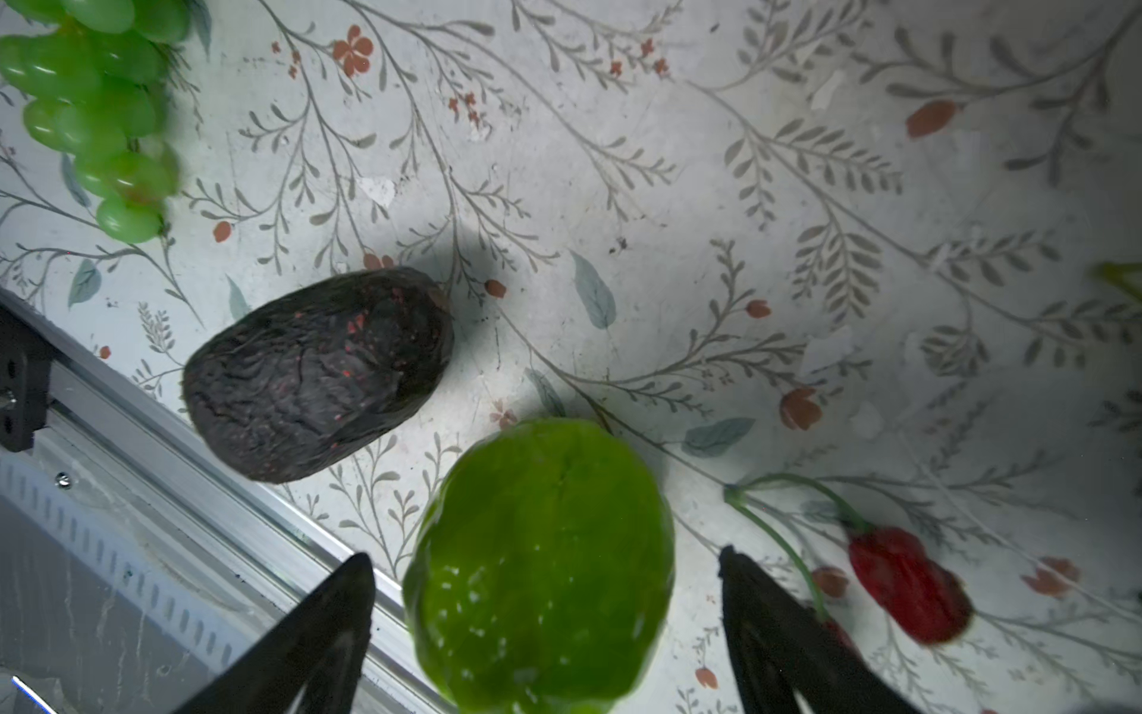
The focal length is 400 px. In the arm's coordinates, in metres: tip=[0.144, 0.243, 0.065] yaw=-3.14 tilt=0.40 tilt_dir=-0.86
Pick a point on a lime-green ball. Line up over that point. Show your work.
Lime-green ball: pixel (544, 569)
Where the gripper would land: (546, 576)
Gap right in the picture ≈ 0.001 m
Gap up in the picture ≈ 0.006 m
Picture right, in the arm's axes = (cos(yaw), sin(yaw)) = (cos(-3.14), sin(-3.14)) = (-1.000, -0.002)
Picture up, in the arm's axes = (-sin(yaw), cos(yaw)) = (0.002, -1.000)
Move = gap right × picture right + gap up × picture up = 0.001 × (-1.000, -0.002) + 0.006 × (0.002, -1.000) = (-0.001, -0.006) m
Target = tip + move = (0.144, 0.243) + (-0.001, -0.006) = (0.143, 0.237) m
Length of the move = √((-0.001)² + (-0.006)²) = 0.006 m
Lined up before moving (within 0.02 m)? 0.006 < 0.02, so yes
